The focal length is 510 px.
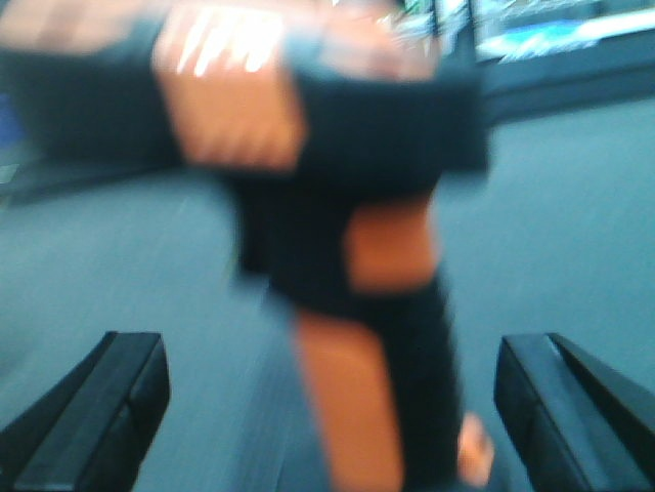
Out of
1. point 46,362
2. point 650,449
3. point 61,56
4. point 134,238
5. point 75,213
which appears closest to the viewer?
point 650,449

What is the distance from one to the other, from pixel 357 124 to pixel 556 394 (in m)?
0.062

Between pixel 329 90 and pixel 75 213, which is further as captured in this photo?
pixel 75 213

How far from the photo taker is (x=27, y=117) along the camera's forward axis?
98 millimetres

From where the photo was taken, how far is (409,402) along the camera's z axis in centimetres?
15.2

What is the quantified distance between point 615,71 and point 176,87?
698 mm

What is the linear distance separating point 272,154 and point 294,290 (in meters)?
0.049

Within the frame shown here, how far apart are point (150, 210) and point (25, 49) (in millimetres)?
523

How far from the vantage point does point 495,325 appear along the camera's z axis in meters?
0.285

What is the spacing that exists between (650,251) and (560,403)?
0.297 m

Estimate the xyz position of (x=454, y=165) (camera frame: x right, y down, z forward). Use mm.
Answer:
(26, -13, 102)

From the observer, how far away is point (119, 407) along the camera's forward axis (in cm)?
8.8

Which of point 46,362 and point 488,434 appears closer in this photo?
point 488,434

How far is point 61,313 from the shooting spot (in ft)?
1.258

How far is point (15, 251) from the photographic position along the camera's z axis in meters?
0.536

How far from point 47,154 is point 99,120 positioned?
1.6cm

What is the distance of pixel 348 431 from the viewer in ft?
0.519

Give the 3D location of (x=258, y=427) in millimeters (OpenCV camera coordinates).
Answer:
(-32, 93, 240)

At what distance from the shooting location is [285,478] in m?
0.210

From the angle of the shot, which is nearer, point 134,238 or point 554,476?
point 554,476

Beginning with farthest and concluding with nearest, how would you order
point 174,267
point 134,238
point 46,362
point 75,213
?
point 75,213, point 134,238, point 174,267, point 46,362

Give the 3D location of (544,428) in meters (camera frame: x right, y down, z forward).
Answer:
(0.036, 0.033, 0.086)

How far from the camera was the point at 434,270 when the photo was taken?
12.7 cm
